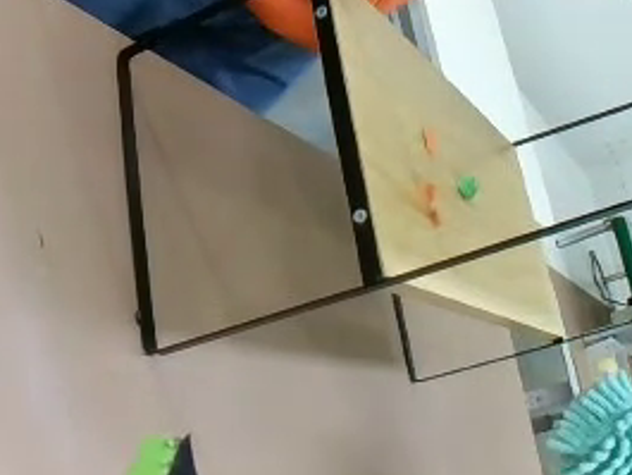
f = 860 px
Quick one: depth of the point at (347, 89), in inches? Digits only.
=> 18.3
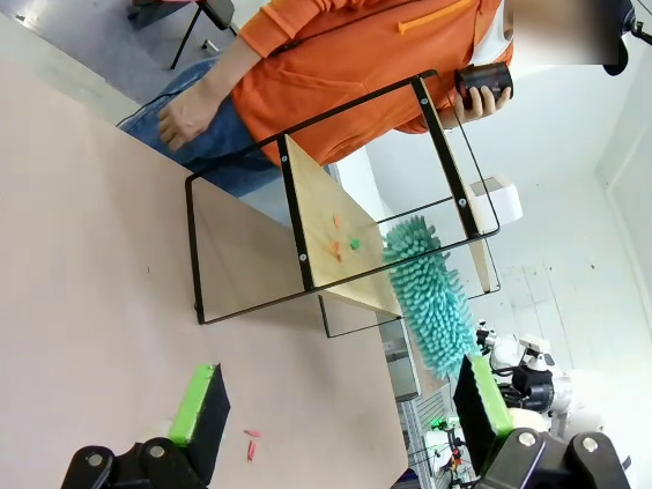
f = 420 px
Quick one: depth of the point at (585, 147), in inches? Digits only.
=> 129.2
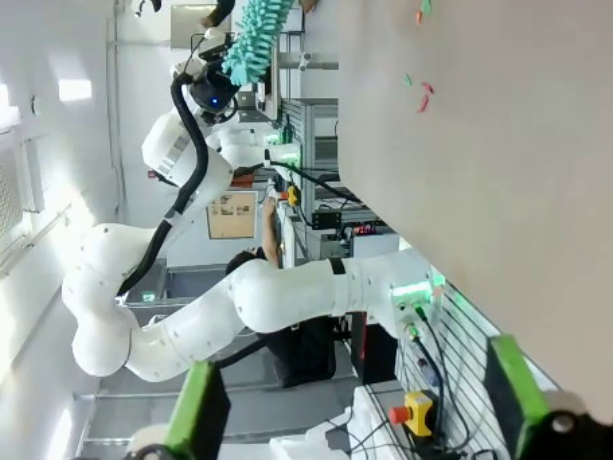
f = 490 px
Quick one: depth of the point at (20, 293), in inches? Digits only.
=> 110.2
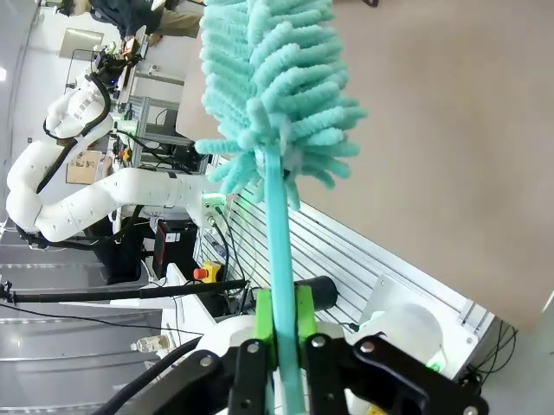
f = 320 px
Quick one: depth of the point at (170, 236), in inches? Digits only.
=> 92.2
